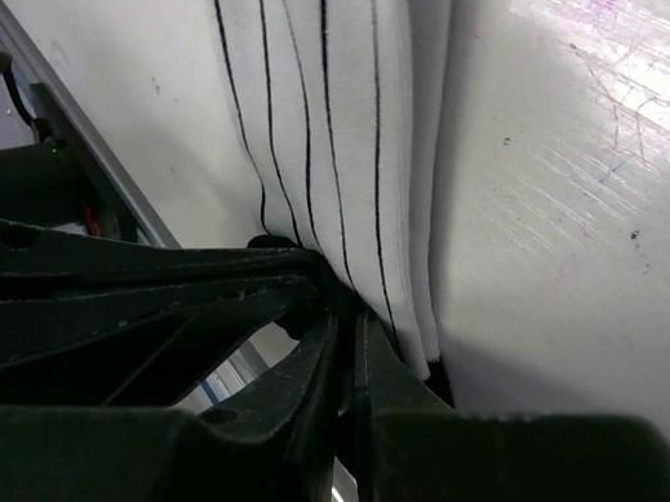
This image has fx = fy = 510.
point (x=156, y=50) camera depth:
22.5 centimetres
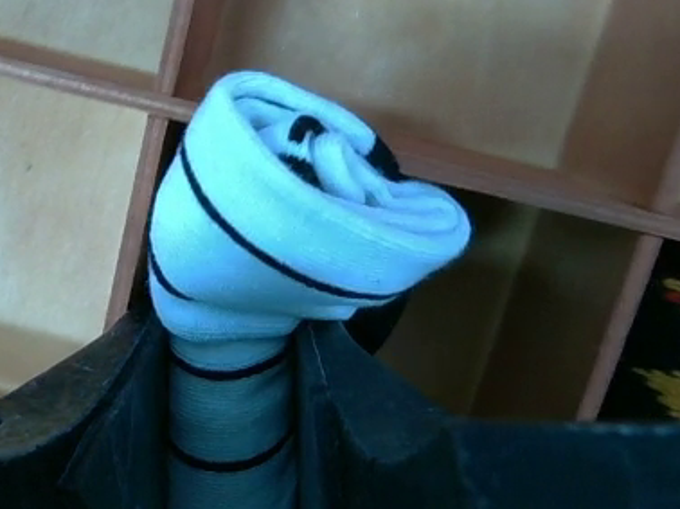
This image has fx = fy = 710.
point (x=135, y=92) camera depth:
11.4 centimetres
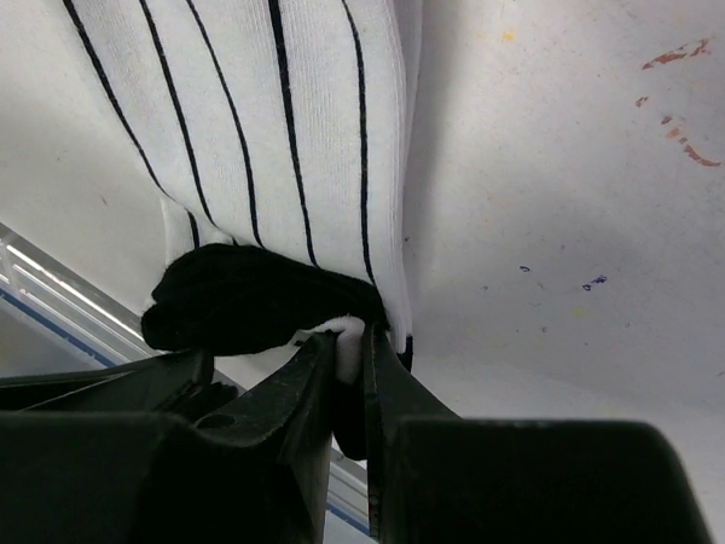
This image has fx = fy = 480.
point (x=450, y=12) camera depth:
8.4 centimetres
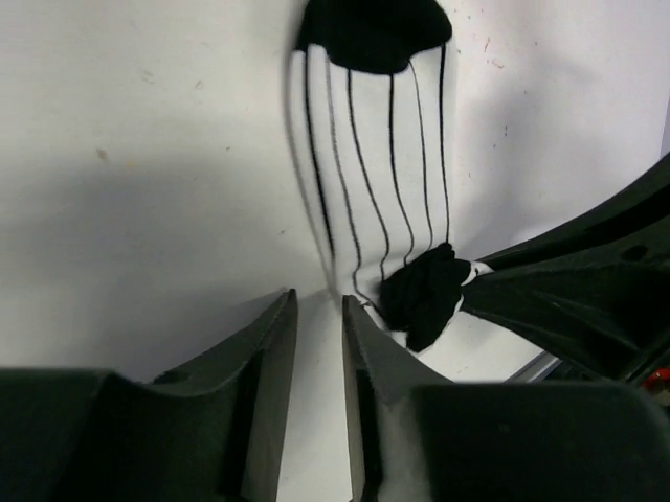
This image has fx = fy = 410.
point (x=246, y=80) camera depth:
12.8 centimetres
